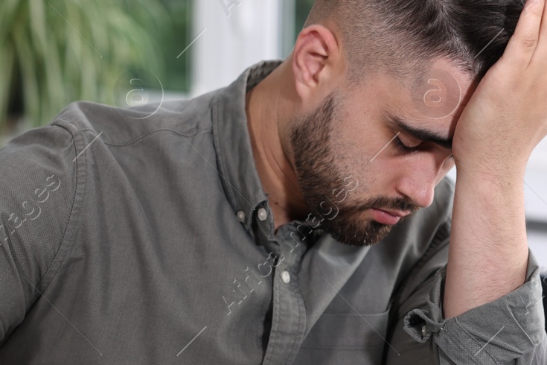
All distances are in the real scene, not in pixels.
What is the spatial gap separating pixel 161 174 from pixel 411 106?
1.00 ft

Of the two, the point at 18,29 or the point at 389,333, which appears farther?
the point at 18,29

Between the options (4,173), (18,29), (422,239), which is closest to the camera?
(4,173)

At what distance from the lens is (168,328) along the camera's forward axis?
1.18 meters

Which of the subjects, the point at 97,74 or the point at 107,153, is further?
the point at 97,74

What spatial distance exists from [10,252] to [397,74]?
0.48 meters

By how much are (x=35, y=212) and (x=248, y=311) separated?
0.88 feet

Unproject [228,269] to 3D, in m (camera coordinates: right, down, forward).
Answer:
(-0.05, 0.10, 1.20)

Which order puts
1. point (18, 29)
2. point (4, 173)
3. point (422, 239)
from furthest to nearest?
point (18, 29)
point (422, 239)
point (4, 173)

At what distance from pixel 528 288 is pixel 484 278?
5cm

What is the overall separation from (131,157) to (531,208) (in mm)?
946

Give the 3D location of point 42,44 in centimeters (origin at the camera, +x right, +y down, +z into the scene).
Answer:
(-57, -34, 261)

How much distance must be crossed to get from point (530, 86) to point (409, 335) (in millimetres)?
325

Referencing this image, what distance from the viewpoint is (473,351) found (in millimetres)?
1102

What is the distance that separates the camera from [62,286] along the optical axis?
1.19 meters

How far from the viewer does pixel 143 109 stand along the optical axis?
1335 mm

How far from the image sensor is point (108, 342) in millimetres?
1177

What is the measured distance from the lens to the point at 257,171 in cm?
128

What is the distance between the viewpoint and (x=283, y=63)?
1.38 meters

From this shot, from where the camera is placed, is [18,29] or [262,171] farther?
[18,29]

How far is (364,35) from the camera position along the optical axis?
126cm

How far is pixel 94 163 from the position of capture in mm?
1223

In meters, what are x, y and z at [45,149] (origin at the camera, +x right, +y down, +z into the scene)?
(-0.26, -0.04, 1.21)
